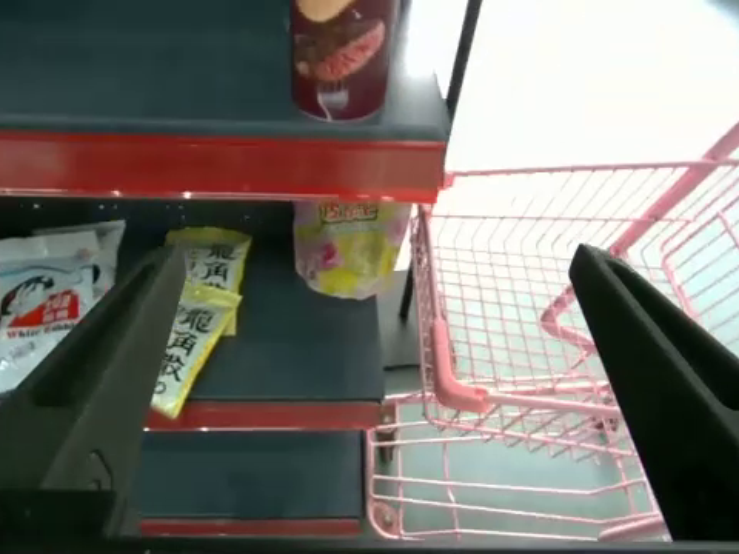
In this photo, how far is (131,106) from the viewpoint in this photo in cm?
31.4

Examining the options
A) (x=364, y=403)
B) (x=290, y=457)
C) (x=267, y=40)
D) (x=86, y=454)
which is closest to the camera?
(x=86, y=454)

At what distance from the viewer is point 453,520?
99.7cm

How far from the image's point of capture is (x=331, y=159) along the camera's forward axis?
0.321 m

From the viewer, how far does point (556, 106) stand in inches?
83.35

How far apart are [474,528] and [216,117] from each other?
96.8cm

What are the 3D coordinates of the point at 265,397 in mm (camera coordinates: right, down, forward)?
(-137, 160, 661)

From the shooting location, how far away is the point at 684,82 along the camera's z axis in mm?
2320

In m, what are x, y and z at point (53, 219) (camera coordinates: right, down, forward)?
(-0.496, -0.090, 0.766)

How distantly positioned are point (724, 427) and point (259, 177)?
0.941 feet

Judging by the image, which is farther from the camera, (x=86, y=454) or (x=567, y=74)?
(x=567, y=74)

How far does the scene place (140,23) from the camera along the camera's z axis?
1.297 ft

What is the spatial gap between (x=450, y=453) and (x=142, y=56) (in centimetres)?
96.6

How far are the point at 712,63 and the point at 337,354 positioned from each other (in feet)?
8.560

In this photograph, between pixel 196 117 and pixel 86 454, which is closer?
pixel 86 454

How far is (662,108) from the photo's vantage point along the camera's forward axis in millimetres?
2188

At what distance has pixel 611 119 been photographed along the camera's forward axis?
2.111 meters

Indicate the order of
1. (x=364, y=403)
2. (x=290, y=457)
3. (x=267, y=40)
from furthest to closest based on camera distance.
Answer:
(x=290, y=457) → (x=364, y=403) → (x=267, y=40)

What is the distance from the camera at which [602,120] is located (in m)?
2.098

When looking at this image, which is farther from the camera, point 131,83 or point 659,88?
point 659,88

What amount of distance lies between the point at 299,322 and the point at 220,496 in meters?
0.444

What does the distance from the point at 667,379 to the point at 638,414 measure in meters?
0.013

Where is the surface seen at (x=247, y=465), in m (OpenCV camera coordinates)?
(-0.238, 0.368, 0.974)
